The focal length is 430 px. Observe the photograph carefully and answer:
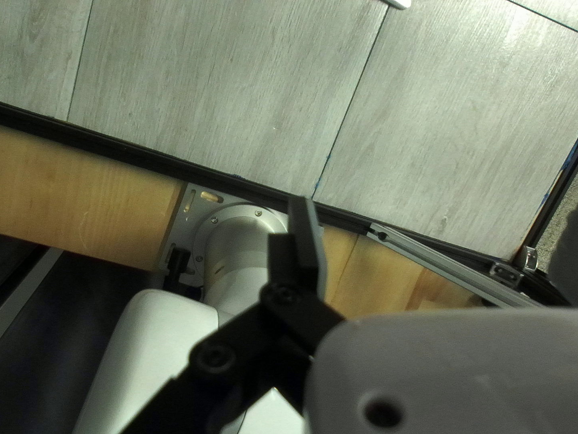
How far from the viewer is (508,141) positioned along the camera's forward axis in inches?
22.24

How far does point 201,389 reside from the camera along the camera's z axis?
9.1 centimetres

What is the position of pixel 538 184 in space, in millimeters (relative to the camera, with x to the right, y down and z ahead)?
(326, -42, 591)

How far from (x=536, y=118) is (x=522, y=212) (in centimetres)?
12.3

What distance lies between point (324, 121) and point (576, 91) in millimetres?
318

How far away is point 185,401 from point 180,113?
43.8 cm

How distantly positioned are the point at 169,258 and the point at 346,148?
0.256 metres

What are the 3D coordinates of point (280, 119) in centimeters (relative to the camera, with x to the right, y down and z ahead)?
(-1.0, -11.4, 50.7)

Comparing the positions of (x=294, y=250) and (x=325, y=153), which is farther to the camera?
(x=325, y=153)

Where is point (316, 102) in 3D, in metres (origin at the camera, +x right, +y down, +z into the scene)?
(0.032, -0.134, 0.508)

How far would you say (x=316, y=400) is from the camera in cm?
7.1

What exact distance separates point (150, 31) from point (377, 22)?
25.1 cm

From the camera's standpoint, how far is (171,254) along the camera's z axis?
1.738 ft

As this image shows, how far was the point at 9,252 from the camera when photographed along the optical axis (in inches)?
25.90

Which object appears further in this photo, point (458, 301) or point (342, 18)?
point (458, 301)

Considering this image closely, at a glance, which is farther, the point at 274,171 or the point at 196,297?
the point at 274,171

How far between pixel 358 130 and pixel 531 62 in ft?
0.728

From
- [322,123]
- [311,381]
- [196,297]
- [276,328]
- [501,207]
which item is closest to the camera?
[311,381]

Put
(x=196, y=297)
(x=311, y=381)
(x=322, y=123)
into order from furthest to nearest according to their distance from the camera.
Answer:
(x=322, y=123), (x=196, y=297), (x=311, y=381)

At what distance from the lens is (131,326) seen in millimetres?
273

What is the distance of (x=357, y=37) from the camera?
1.619 feet

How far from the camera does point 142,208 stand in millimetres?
512

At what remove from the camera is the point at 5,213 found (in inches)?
19.16
